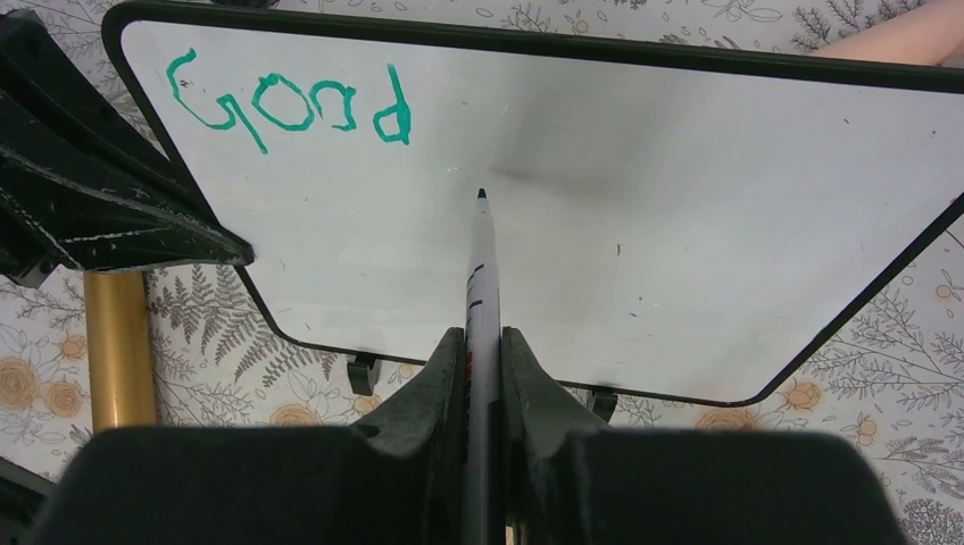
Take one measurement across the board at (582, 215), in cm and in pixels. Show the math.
Physical size ≈ 29.3 cm
Opposite edges: (195, 182), (925, 245)
Apparent size = sqrt((925 - 195)^2 + (245 - 182)^2) = 733 px
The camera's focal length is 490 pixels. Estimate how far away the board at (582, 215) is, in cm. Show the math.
Depth = focal length * physical size / apparent size = 490 * 29.3 / 733 = 19.6 cm
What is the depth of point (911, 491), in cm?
31.2
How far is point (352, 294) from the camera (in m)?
0.264
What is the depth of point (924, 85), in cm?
13.9
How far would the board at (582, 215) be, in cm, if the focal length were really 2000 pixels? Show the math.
Depth = focal length * physical size / apparent size = 2000 * 29.3 / 733 = 79.9 cm
